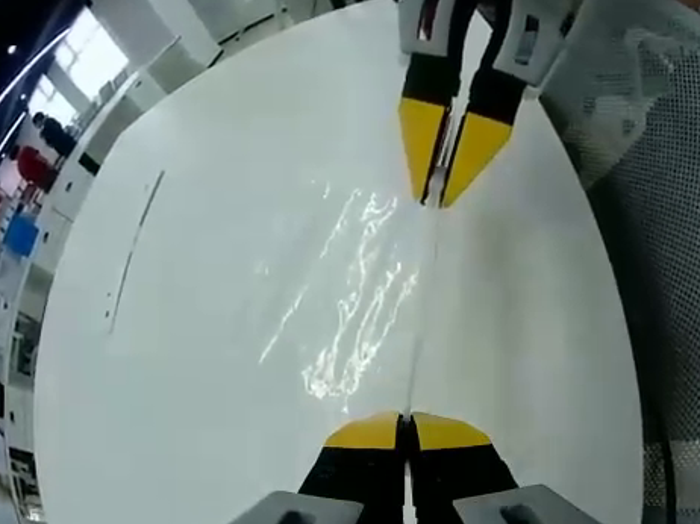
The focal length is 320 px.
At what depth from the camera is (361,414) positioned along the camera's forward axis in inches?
8.03

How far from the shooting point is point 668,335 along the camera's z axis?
0.493 feet

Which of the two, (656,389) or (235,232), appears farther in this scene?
(235,232)

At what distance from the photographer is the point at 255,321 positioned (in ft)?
0.898

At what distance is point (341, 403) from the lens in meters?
0.213

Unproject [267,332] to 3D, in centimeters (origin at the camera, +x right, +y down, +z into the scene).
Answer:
(-7.1, 5.9, 26.4)

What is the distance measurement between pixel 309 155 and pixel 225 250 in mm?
139

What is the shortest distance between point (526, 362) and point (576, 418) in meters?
0.052

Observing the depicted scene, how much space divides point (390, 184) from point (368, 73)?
0.713 ft

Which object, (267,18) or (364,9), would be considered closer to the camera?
(364,9)

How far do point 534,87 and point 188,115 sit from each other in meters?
0.716

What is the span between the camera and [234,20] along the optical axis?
131.12 inches

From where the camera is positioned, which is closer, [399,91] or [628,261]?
[628,261]

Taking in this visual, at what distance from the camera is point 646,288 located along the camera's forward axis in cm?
17.6

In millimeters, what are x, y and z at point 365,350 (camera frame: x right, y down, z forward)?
(10, 63, 223)

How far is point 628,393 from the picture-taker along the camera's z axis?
134mm

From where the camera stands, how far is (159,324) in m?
0.332

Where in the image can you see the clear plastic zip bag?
(350, 299)

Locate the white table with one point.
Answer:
(179, 402)
